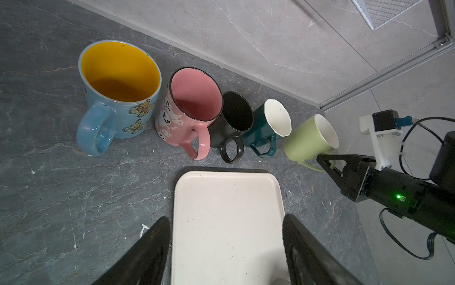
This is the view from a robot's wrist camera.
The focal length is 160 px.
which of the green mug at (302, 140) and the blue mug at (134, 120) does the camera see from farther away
The green mug
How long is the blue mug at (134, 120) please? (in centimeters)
Around 13.0 cm
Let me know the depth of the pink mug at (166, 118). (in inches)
Around 9.7 in
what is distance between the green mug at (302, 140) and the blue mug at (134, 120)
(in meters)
Around 0.343 m
